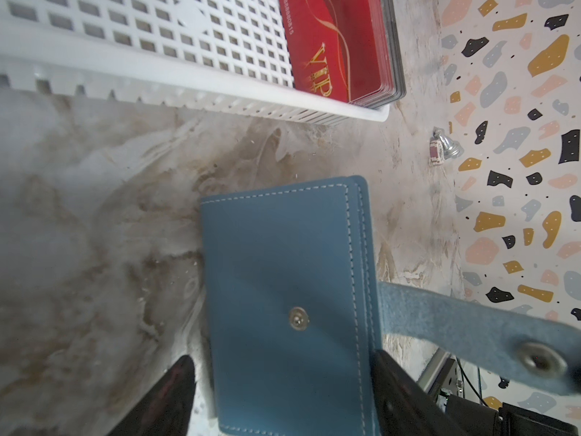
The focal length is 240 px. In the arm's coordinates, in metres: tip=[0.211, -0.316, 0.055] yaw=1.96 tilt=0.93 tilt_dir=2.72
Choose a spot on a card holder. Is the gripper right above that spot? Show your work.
Card holder: pixel (278, 287)
Spot straight below the gripper: (259, 361)
Offset right in the picture ≈ 0.002 m
Offset up in the picture ≈ 0.028 m
Picture right, in the arm's axes = (cos(yaw), sin(yaw)) = (cos(1.96), sin(1.96)) = (-0.379, 0.925)
Picture up, in the arm's axes = (-sin(yaw), cos(yaw)) = (-0.925, -0.379)
Move = offset right * picture right + offset up * picture up = 0.002 * (-0.379, 0.925) + 0.028 * (-0.925, -0.379) = (-0.027, -0.009) m
Target = tip + move = (0.211, -0.316) + (-0.027, -0.009) = (0.184, -0.325) m
Length of the move = sqrt((-0.027)^2 + (-0.009)^2) = 0.028 m
Lined up (within 0.02 m)? 0.028 >= 0.02, so no
